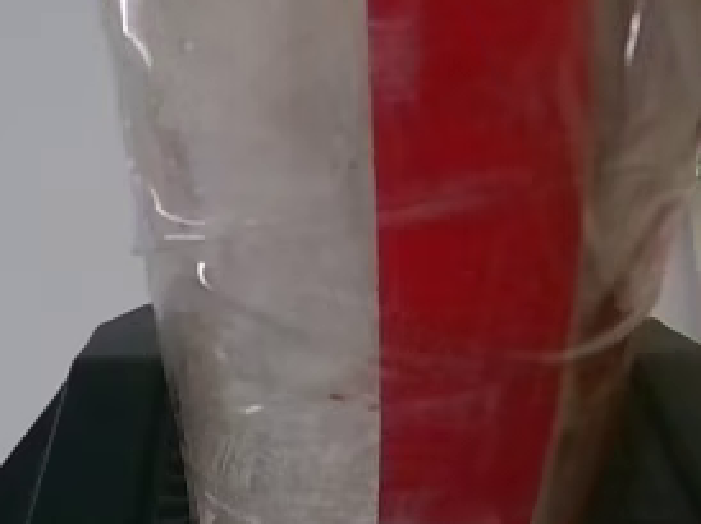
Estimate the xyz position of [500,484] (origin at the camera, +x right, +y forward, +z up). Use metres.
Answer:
(0.011, 0.074, -0.016)

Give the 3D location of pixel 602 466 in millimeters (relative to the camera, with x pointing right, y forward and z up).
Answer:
(20, 81, -16)

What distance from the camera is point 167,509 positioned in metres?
0.073

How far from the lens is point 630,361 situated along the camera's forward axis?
78 millimetres

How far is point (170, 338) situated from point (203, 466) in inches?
0.41

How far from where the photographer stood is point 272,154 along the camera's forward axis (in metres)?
0.065

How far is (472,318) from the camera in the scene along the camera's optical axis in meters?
0.066

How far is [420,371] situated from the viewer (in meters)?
0.068

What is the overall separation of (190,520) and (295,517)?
0.035 feet

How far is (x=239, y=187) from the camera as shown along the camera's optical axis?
66mm

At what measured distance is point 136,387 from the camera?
0.077m

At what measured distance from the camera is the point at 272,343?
6.9 centimetres

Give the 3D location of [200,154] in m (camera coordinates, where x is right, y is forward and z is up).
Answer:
(-0.010, 0.067, 0.007)

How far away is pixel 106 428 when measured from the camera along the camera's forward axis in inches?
2.87
